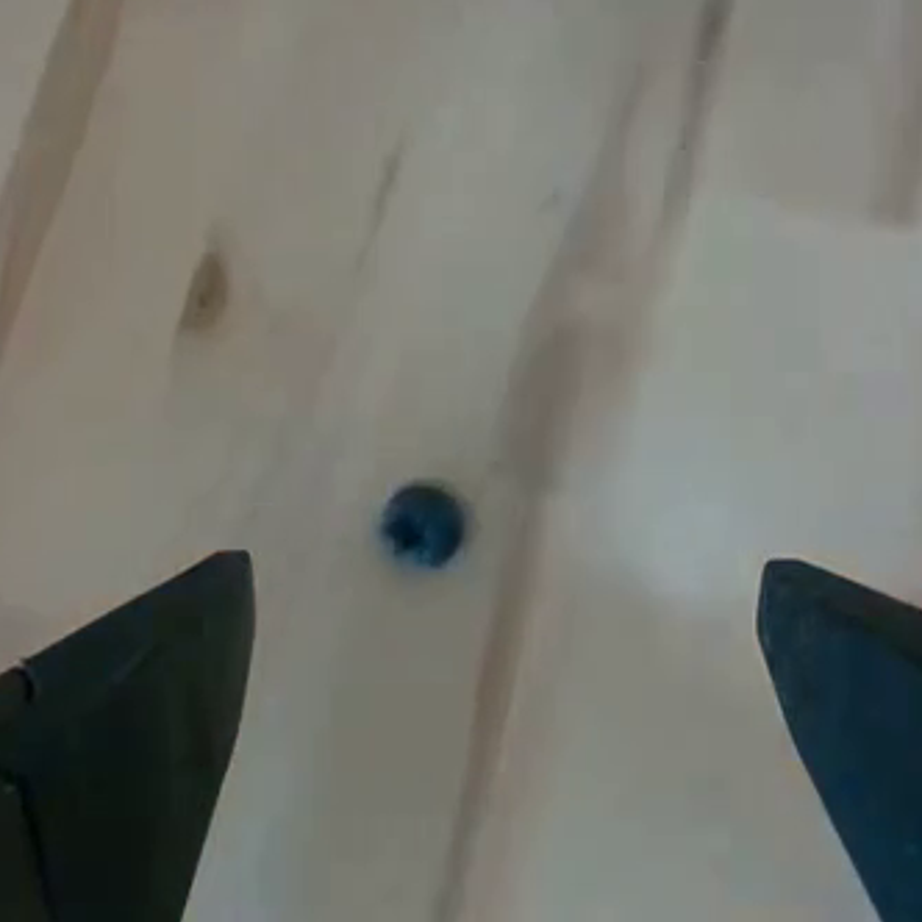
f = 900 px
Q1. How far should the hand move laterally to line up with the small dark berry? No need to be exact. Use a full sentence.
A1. The arm's lateral step to align the jaws with the small dark berry is 1 centimeter to the left.

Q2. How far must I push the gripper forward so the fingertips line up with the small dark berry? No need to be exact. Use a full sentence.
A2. The approach depth from the fingertips to the small dark berry is about 5 centimeters.

